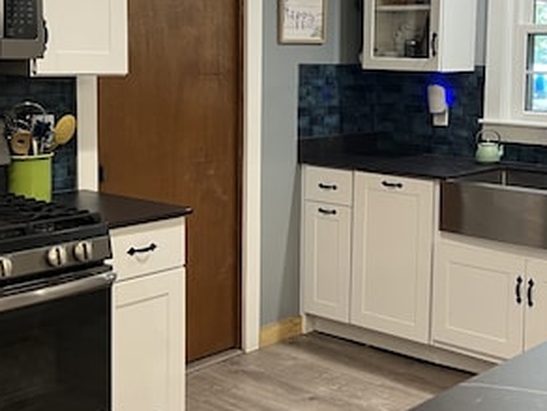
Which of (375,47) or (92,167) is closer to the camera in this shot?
(92,167)

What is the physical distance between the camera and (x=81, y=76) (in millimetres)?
3252

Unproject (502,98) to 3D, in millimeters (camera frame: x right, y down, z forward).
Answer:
(1108, -515, 4302)

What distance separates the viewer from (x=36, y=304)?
2.57 metres

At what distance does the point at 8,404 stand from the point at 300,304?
217 centimetres

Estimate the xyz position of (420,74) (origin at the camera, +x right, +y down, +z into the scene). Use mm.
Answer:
(752, -670, 4575)

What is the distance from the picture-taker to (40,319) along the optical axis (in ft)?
8.51

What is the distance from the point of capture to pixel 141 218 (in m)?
2.94

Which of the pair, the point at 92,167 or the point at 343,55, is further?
the point at 343,55

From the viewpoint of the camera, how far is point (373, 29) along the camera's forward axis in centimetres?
439

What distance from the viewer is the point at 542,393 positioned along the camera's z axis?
56.6 inches

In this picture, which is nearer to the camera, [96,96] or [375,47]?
[96,96]

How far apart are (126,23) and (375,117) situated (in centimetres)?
186

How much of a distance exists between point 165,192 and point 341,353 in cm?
115

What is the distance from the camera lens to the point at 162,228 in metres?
3.03

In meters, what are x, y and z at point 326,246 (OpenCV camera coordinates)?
(0.26, 0.20, 4.39)

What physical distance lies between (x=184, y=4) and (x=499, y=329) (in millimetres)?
1914

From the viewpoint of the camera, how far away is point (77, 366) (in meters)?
2.72

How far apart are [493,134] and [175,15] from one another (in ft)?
5.34

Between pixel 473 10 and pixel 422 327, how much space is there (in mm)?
1525

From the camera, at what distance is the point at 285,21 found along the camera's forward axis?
4.20m
